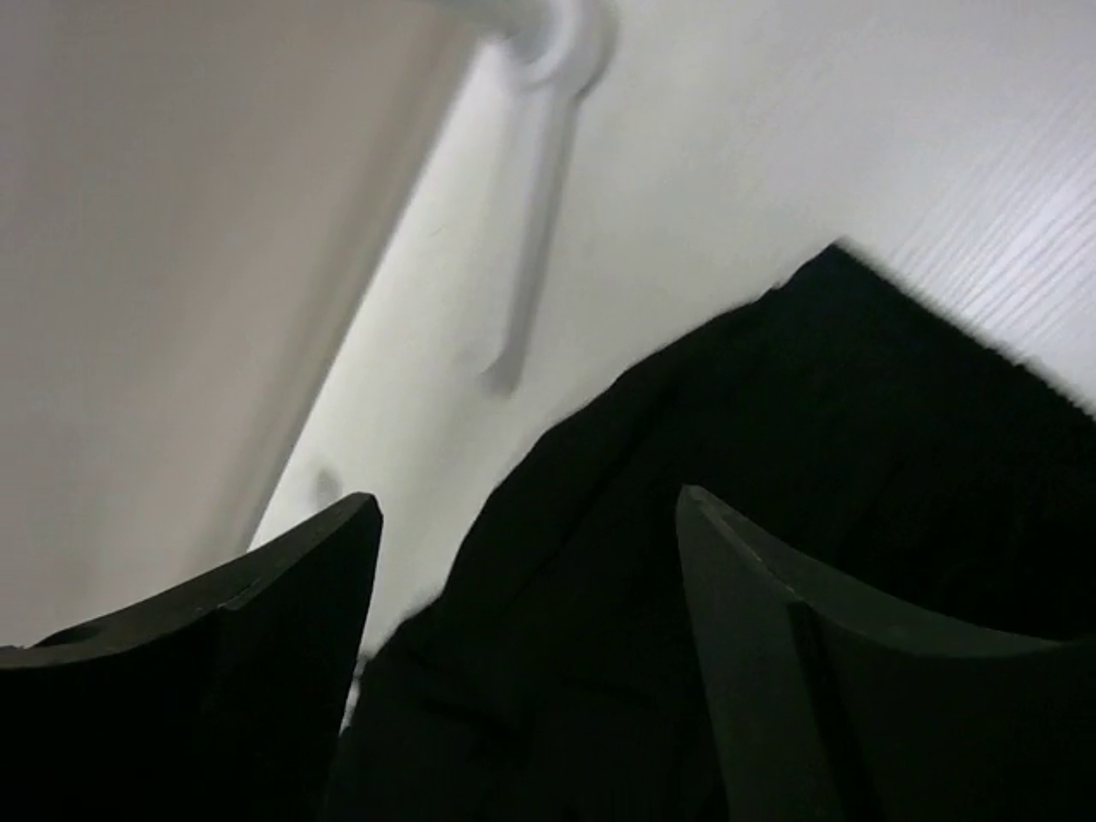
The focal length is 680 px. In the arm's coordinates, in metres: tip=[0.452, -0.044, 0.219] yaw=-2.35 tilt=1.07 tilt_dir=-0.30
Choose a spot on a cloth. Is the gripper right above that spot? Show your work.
Cloth: pixel (903, 454)
Going straight down, the gripper lands at: (812, 462)
Offset right in the picture ≈ 0.035 m
Offset up in the picture ≈ 0.004 m
Picture right, in the arm's axes = (cos(yaw), sin(yaw)) = (cos(-2.35), sin(-2.35)) = (-0.703, -0.711)
Picture up, in the arm's axes = (-sin(yaw), cos(yaw)) = (0.711, -0.703)
Move = offset right · picture right + offset up · picture up = 0.035 · (-0.703, -0.711) + 0.004 · (0.711, -0.703) = (-0.022, -0.028) m
Goal = tip + move = (0.452, -0.044) + (-0.022, -0.028) = (0.430, -0.072) m
Distance to move = √((-0.022)² + (-0.028)²) = 0.036 m
Lined up (within 0.02 m)? 0.036 ≥ 0.02, so no
